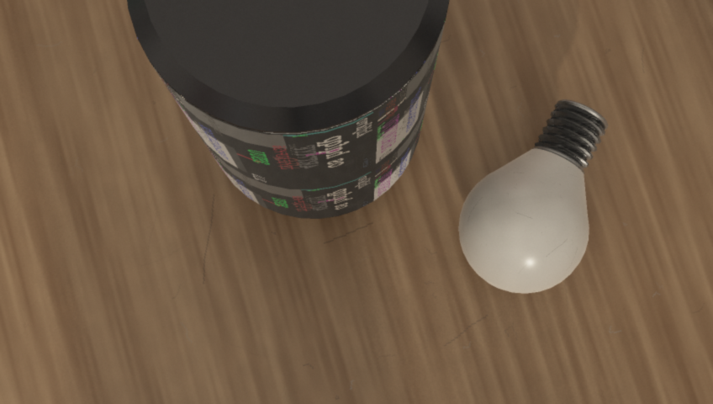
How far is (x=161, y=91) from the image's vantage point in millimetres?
334

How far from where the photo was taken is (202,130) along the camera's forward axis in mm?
243

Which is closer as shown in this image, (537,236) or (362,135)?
(362,135)

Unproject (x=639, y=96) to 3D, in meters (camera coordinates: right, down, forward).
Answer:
(0.088, -0.033, 0.333)

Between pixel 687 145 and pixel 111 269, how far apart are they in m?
0.18

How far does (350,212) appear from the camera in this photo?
0.33 metres

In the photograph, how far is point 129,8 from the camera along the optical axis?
8.45 inches

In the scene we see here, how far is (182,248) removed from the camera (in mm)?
326

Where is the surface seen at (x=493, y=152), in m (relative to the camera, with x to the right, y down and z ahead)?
(0.042, -0.015, 0.330)

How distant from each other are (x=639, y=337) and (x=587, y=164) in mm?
56

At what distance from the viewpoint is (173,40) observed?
0.21 meters

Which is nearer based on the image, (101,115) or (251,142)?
(251,142)

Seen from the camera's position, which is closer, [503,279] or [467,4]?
[503,279]

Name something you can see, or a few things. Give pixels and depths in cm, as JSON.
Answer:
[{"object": "bulb", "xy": [535, 207], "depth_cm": 29.0}]

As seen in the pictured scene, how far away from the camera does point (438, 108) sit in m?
0.33

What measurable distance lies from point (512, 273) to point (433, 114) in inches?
2.49

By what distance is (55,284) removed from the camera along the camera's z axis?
0.32m

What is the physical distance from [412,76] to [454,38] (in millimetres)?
128
